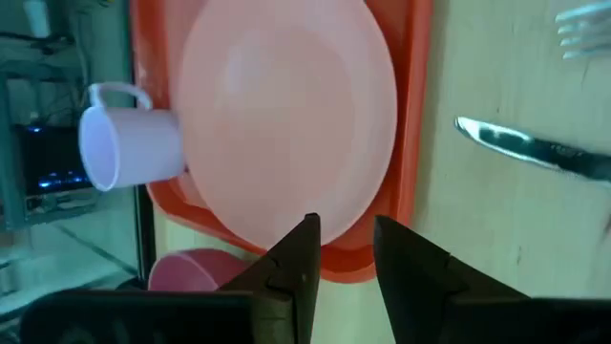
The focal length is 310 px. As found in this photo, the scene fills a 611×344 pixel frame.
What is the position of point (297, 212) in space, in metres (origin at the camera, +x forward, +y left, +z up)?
(0.282, 0.010, -0.034)

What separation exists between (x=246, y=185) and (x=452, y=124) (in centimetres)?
20.0

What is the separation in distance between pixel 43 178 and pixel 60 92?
2.742 ft

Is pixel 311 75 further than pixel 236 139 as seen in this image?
No

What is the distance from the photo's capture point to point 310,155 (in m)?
0.272

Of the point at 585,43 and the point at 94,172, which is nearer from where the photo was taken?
the point at 585,43

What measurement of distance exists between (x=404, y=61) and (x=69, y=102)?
308.6cm

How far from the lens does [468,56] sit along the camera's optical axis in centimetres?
19.8

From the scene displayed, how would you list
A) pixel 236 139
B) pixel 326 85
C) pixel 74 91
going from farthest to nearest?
pixel 74 91 → pixel 236 139 → pixel 326 85

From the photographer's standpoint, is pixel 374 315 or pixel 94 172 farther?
pixel 94 172

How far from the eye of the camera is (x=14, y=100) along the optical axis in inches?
95.12

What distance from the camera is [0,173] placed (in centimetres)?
192.7

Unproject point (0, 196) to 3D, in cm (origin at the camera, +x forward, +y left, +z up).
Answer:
(194.3, 195.1, -13.4)

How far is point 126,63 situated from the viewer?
0.402 m

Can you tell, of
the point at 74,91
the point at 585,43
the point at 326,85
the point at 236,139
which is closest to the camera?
the point at 585,43

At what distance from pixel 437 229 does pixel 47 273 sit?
4.166 metres

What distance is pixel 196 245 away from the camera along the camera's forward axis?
1.271ft

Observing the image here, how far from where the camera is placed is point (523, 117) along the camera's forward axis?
0.185 metres

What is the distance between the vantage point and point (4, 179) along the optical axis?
76.41 inches

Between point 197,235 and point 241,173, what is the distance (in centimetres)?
11.8

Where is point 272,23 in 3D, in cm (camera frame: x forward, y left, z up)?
(27.1, 3.2, 13.4)

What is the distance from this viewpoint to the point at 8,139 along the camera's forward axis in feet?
6.426

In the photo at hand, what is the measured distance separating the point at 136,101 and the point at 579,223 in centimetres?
45.0
